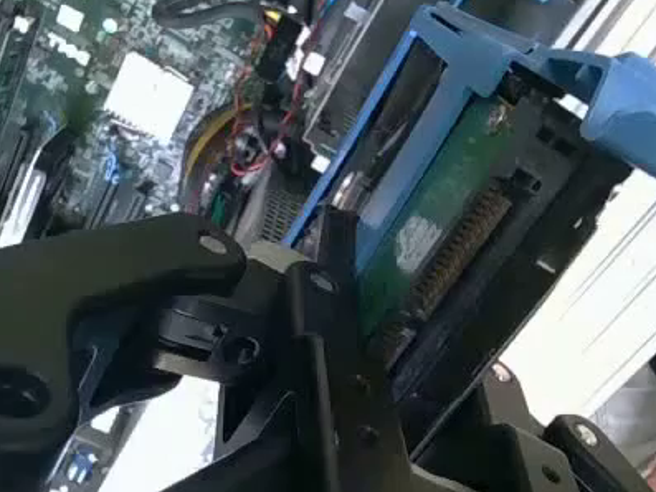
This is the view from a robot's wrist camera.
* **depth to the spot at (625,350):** 53.9 centimeters
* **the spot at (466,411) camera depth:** 11.5 centimeters
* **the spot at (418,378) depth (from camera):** 11.7 centimeters
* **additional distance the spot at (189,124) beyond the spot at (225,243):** 32.4 centimeters
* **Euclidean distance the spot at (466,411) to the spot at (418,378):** 1.0 centimeters
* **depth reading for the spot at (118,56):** 42.3 centimeters
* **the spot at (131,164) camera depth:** 45.4 centimeters
